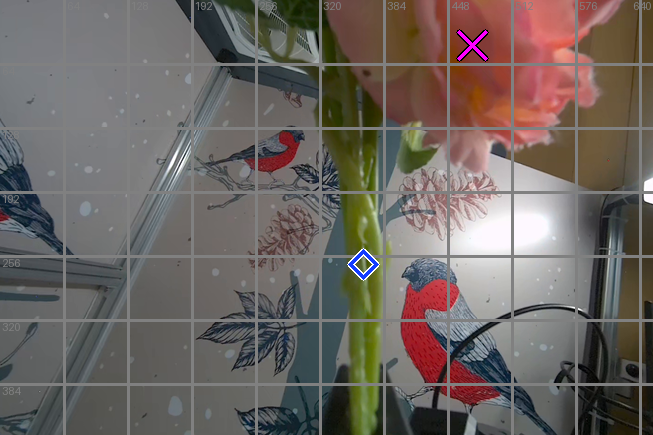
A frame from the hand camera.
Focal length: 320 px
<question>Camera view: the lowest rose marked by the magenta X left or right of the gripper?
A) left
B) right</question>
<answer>B</answer>
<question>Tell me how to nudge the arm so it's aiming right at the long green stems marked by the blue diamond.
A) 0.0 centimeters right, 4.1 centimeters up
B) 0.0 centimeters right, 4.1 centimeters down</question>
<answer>A</answer>
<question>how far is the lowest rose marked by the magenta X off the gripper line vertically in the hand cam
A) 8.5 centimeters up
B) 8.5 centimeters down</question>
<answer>A</answer>
